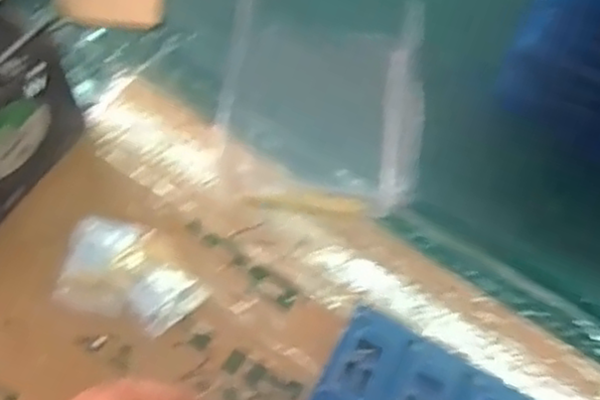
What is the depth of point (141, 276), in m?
0.469
